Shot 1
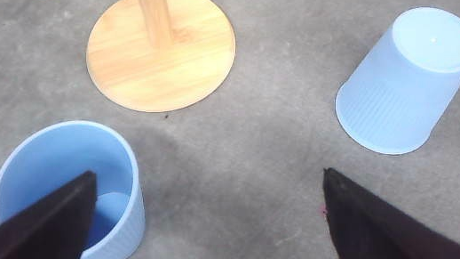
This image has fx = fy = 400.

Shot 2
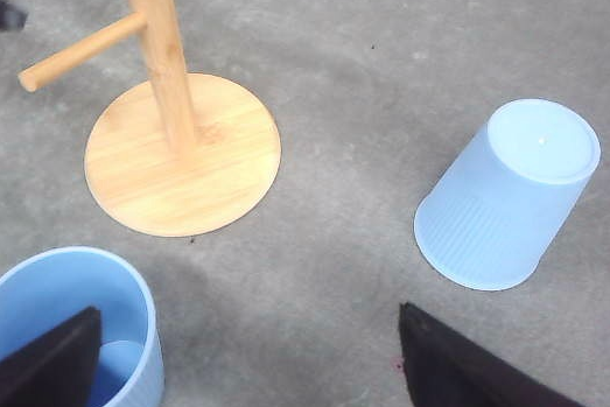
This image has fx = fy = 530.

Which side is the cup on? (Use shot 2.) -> right
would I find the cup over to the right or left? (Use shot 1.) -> right
